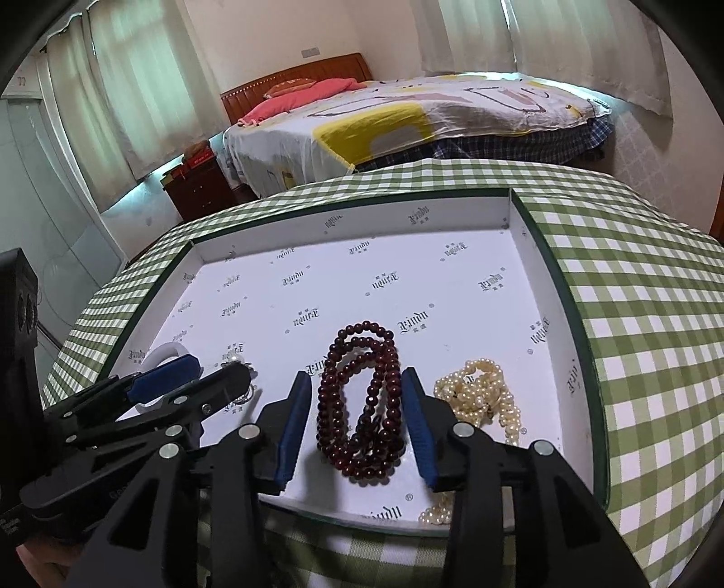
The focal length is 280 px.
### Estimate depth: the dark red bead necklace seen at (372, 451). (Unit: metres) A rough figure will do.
0.11 m

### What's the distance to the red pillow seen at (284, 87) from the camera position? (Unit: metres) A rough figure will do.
1.55 m

